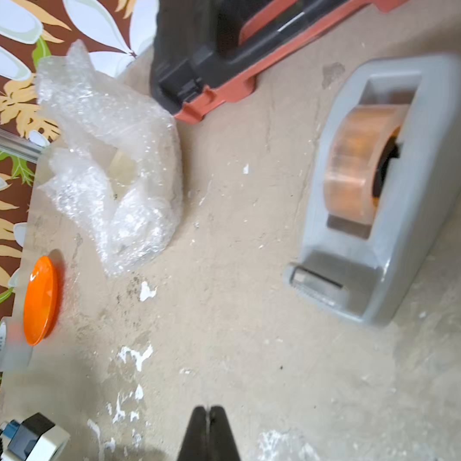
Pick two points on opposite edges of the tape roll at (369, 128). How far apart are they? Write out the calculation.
Actual size ~ 2.2 cm
Edge pixels: (331, 148), (382, 164)
Apparent size = sqrt((382 - 331)**2 + (164 - 148)**2) = 53 px
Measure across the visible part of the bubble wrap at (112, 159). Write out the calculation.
Actual size ~ 19.3 cm
Edge pixels: (38, 62), (171, 237)
Apparent size = sqrt((171 - 38)**2 + (237 - 62)**2) = 220 px
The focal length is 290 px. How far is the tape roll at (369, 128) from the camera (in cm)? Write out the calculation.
Depth = focal length * actual size / apparent size = 290 * 2.2 / 53 = 12.0 cm
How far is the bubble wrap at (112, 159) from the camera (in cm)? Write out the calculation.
Depth = focal length * actual size / apparent size = 290 * 19.3 / 220 = 25.4 cm
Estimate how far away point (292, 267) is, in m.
0.15
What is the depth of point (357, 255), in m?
0.15
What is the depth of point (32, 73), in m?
0.54
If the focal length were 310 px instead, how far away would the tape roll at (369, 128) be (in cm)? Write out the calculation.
Depth = focal length * actual size / apparent size = 310 * 2.2 / 53 = 12.9 cm
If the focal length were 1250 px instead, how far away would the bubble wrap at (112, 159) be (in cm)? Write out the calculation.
Depth = focal length * actual size / apparent size = 1250 * 19.3 / 220 = 109.7 cm
